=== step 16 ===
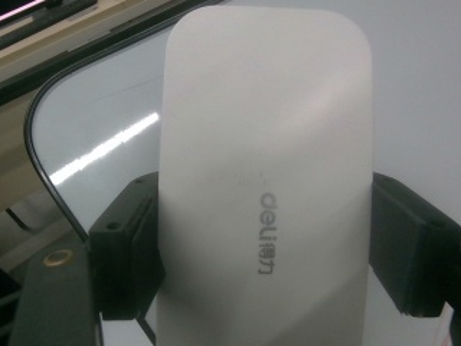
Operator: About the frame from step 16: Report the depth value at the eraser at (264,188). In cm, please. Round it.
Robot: about 8 cm
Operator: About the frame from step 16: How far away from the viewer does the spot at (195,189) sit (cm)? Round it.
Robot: about 8 cm
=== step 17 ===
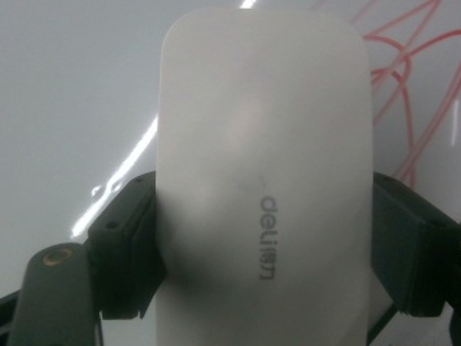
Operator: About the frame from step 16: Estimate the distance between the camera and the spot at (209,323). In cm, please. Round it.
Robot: about 8 cm
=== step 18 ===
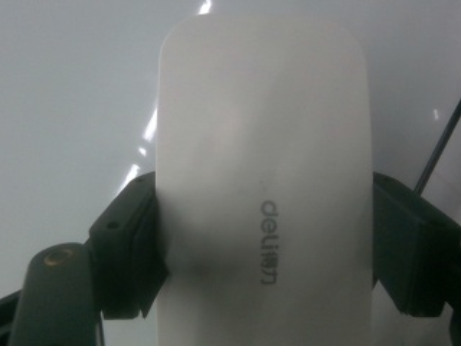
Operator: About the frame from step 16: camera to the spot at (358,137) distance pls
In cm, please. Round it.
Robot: about 8 cm
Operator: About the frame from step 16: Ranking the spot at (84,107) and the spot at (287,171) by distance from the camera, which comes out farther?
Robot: the spot at (84,107)
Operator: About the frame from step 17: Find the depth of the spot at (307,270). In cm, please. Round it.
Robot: about 8 cm
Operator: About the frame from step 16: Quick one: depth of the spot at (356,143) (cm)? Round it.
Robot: about 8 cm
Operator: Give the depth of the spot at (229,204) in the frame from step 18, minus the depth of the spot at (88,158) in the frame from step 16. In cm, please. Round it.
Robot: -6 cm
